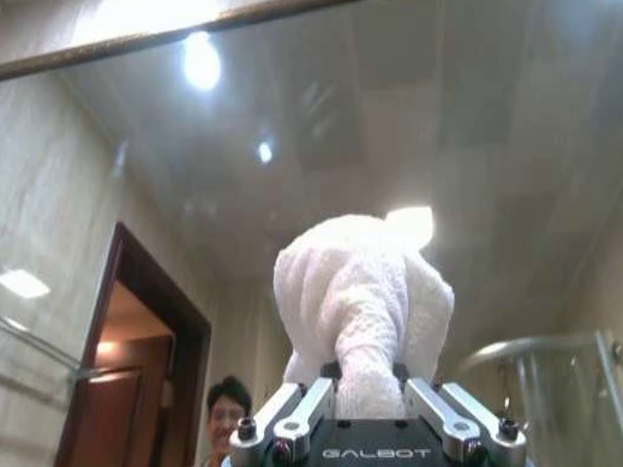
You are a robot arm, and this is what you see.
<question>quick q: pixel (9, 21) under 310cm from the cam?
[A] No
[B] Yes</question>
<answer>B</answer>
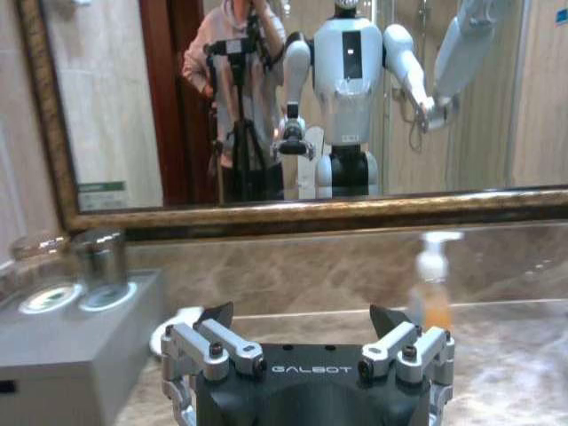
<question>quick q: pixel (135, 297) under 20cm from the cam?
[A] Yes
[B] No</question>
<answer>B</answer>
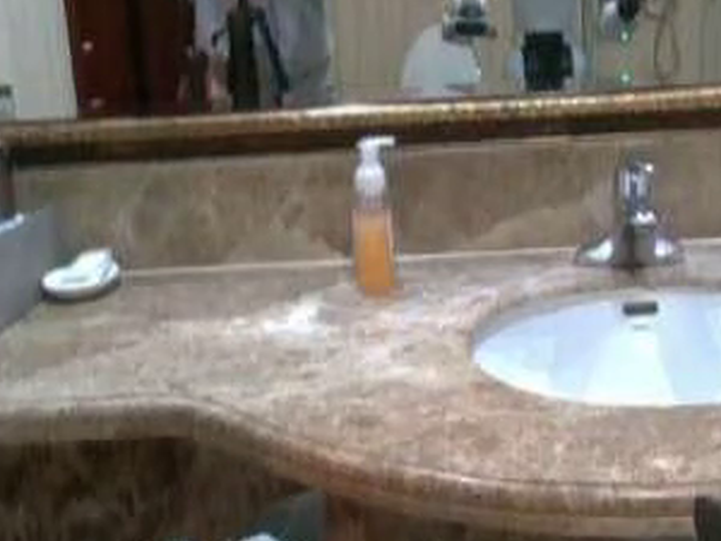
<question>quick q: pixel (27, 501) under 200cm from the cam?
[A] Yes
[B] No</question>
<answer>A</answer>
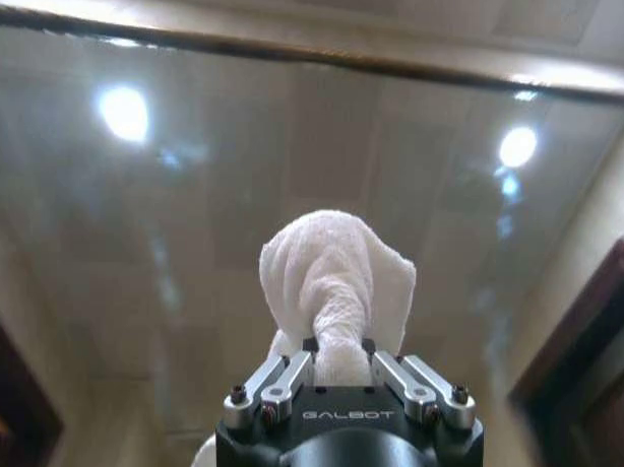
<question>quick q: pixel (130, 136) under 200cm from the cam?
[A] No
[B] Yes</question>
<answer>B</answer>
